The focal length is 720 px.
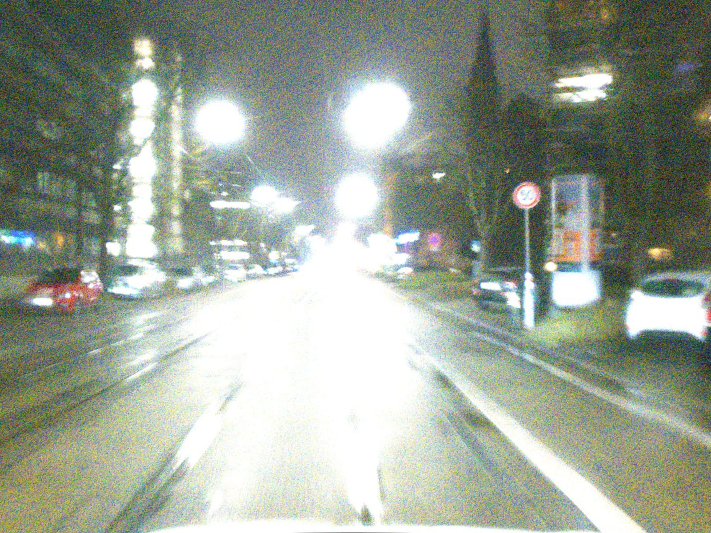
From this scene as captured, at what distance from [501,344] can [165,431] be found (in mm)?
9206

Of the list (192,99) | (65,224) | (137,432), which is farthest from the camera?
(65,224)

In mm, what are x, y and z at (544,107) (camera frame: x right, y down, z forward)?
(4477, -3597, 17064)

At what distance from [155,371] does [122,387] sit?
1.10 m

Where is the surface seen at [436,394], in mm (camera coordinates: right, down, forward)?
(946, 1431, 8461)

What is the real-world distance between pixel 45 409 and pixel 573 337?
978 cm

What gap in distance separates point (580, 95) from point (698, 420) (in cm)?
1301

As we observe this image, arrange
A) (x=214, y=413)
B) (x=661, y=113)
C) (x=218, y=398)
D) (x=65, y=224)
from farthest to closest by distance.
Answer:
1. (x=65, y=224)
2. (x=661, y=113)
3. (x=218, y=398)
4. (x=214, y=413)

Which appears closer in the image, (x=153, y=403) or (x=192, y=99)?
(x=153, y=403)

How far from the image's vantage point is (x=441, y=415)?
7440 mm

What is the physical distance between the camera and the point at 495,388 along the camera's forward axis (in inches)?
352

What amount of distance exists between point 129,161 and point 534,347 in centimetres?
1899

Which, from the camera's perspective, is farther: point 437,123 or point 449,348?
point 437,123

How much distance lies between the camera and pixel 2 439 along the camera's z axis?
20.6ft

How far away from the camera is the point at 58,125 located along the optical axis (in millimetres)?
24353

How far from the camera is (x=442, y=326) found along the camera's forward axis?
18412mm

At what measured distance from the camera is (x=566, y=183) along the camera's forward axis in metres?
20.5

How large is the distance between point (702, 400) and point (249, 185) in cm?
5280

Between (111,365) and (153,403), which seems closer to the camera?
(153,403)

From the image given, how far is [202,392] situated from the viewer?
8269 millimetres

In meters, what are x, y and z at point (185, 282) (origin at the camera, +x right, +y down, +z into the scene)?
(-9.88, 0.88, 41.74)

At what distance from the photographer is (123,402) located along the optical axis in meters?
7.73

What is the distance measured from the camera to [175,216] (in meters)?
46.6
